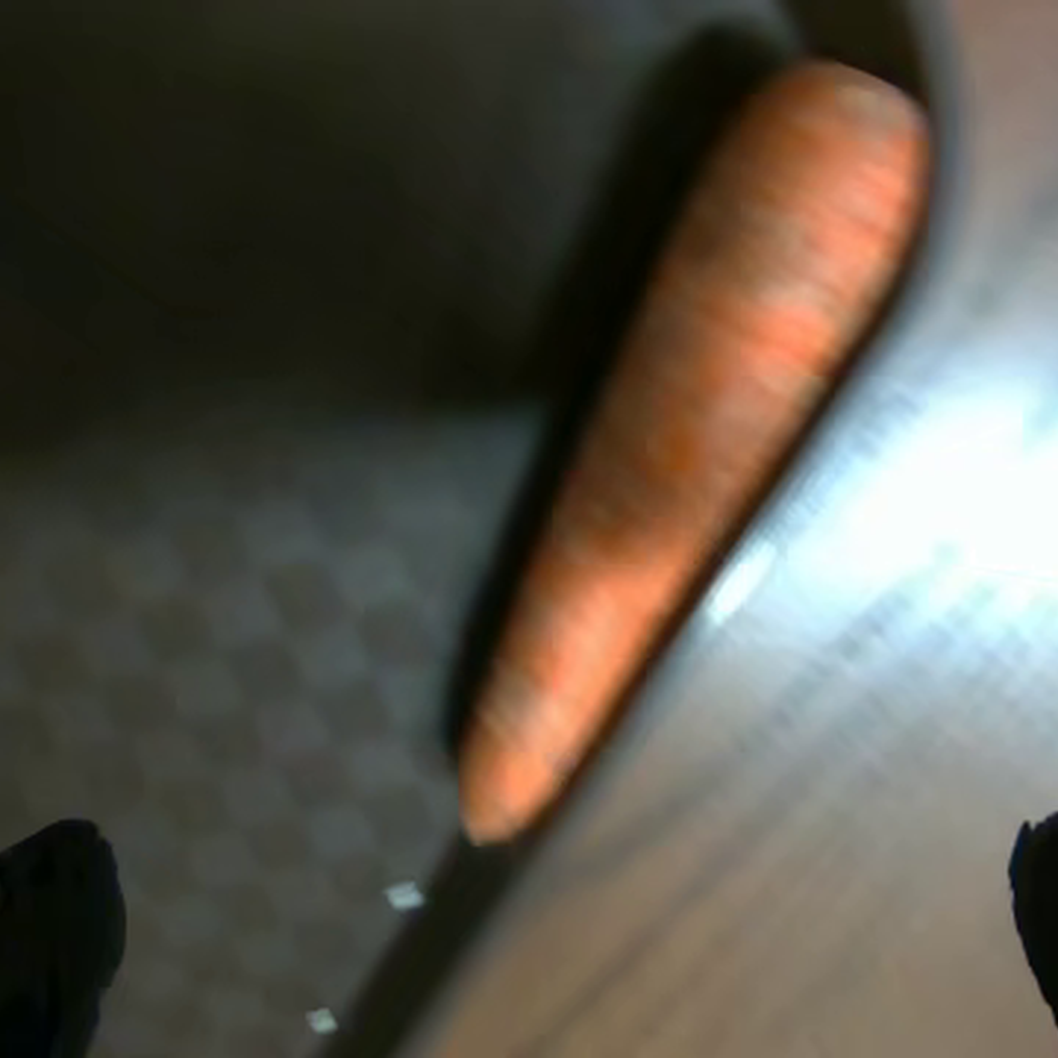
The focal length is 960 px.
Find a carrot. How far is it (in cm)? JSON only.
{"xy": [783, 251], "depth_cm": 12.7}
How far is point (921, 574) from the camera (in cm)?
16.9
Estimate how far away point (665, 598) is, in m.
0.149
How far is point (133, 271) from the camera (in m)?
0.150
